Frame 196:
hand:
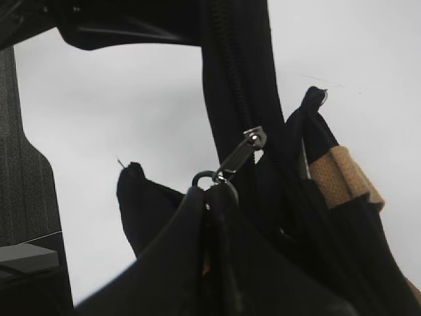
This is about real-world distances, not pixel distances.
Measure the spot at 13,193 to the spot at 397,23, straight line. About 130.3cm.
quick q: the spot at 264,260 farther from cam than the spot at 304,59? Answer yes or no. No.
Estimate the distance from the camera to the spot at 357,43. About 42.3cm.
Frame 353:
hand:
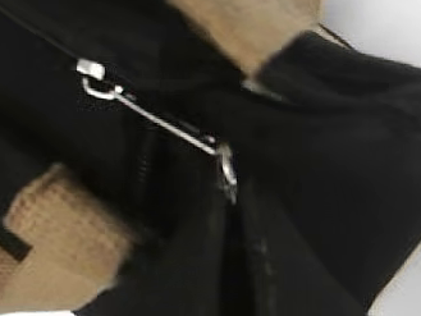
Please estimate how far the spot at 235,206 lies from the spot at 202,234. About 1.2cm.
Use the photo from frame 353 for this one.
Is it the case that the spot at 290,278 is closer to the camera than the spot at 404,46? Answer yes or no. Yes.
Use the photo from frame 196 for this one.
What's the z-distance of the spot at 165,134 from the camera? About 36.8cm.
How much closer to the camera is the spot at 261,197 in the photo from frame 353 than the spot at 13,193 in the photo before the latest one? 110.0cm.
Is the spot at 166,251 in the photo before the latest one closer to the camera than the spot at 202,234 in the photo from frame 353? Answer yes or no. Yes.
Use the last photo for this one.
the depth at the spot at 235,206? About 10.9cm.
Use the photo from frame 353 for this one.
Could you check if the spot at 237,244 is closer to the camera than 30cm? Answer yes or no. Yes.
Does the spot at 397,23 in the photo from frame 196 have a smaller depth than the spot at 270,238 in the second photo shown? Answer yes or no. No.
